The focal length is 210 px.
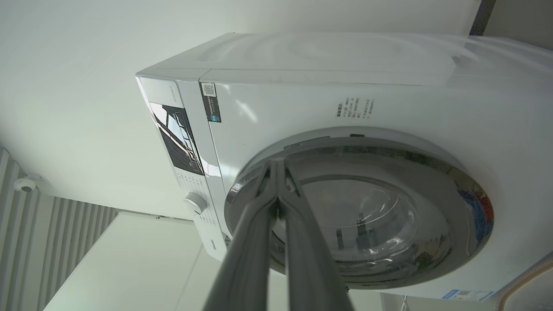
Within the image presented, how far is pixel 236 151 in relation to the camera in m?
0.372

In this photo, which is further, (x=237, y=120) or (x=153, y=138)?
(x=153, y=138)

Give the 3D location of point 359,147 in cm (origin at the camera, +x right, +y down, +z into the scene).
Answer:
(10.8, -0.8, 27.0)

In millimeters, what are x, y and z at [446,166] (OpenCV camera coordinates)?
(220, 17, 265)

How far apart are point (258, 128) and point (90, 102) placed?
1221 millimetres

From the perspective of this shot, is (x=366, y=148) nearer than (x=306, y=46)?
Yes

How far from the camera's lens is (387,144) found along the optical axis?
268 millimetres

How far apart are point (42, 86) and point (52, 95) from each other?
0.064m

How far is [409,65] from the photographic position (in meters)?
0.328

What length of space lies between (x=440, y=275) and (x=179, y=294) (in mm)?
1298

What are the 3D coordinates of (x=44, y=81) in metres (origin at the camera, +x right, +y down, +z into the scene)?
(-1.198, -0.373, 1.062)

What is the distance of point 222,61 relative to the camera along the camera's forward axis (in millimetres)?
375

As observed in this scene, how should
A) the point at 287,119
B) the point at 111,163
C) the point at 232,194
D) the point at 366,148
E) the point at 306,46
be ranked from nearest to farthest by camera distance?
1. the point at 366,148
2. the point at 287,119
3. the point at 232,194
4. the point at 306,46
5. the point at 111,163

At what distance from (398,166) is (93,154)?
168.5 cm

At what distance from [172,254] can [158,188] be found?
0.440 metres

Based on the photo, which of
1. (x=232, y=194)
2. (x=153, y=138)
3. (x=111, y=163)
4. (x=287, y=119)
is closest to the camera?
(x=287, y=119)

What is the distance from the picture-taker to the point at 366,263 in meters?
0.521

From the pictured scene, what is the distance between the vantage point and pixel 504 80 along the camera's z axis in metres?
0.265

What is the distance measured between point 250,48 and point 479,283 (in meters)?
0.800

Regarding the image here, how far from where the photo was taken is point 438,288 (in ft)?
1.802

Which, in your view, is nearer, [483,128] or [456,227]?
[483,128]

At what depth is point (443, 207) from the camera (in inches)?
12.63

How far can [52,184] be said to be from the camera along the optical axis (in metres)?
1.667
